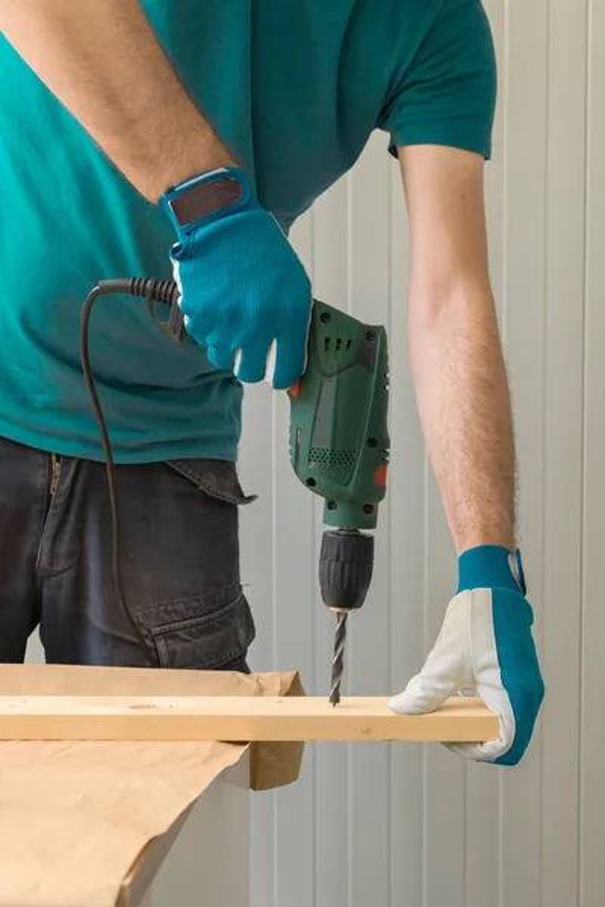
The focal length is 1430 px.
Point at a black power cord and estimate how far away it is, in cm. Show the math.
Position in the image: (174, 333)
Opposite edges: (129, 278), (147, 662)
Apparent span = sqrt((147 - 129)^2 + (662 - 278)^2) = 384 px
Physical span: about 33.1 cm
Distance = focal length * physical span / apparent span = 1430 * 33.1 / 384 = 123.3 cm
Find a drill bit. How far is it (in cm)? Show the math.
Position in the image: (338, 658)
Opposite edges: (333, 705), (342, 612)
Apparent span = sqrt((342 - 333)^2 + (705 - 612)^2) = 93 px
Physical span: about 8.1 cm
Distance = focal length * physical span / apparent span = 1430 * 8.1 / 93 = 124.5 cm
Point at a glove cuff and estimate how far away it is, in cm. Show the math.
Position in the image: (204, 198)
Opposite edges: (168, 215), (247, 180)
Apparent span = sqrt((247 - 168)^2 + (215 - 180)^2) = 86 px
Physical span: about 6.9 cm
Distance = focal length * physical span / apparent span = 1430 * 6.9 / 86 = 114.7 cm
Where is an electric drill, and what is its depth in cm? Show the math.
Position in the image: (313, 442)
Opposite edges: (171, 281), (371, 578)
Apparent span = sqrt((371 - 171)^2 + (578 - 281)^2) = 358 px
Physical span: about 30.1 cm
Distance = focal length * physical span / apparent span = 1430 * 30.1 / 358 = 120.2 cm
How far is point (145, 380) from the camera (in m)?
1.46
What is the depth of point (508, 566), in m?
1.26
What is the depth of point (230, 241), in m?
1.15
